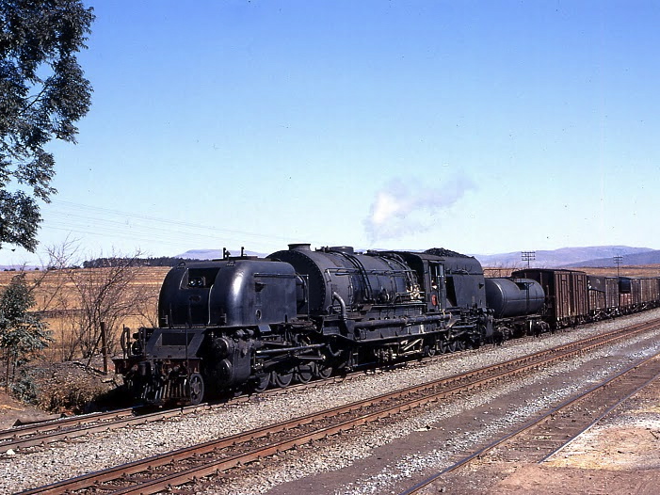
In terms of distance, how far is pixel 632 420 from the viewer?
12.9 m

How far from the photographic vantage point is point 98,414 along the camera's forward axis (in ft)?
43.1

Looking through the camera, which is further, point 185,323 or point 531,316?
point 531,316

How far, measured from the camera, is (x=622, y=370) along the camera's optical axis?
20266 millimetres

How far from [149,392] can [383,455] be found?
228 inches

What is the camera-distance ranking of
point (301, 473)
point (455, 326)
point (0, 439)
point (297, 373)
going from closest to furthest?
point (301, 473) → point (0, 439) → point (297, 373) → point (455, 326)

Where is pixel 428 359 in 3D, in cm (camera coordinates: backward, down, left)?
(-2353, 386, -342)

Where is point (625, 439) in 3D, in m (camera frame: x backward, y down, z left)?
(-11.25, 3.19, -4.90)

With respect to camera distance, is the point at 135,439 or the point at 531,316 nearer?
the point at 135,439

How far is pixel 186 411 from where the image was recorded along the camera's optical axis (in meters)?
13.7

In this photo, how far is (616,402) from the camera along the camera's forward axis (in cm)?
1482

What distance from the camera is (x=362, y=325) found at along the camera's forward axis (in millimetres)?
18837

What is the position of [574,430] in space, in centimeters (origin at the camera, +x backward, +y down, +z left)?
(-1209, 326, -436)

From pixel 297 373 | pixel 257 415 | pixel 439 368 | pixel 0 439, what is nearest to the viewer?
pixel 0 439

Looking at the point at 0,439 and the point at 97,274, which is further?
the point at 97,274

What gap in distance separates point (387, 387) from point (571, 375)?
5.82 m

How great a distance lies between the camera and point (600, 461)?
9848 mm

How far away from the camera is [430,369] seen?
20.6 meters

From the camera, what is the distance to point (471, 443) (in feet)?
36.9

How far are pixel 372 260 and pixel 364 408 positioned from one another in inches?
320

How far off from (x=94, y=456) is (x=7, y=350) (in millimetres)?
9339

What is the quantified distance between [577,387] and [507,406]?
11.4 ft

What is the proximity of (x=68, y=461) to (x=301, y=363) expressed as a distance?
8.04 meters
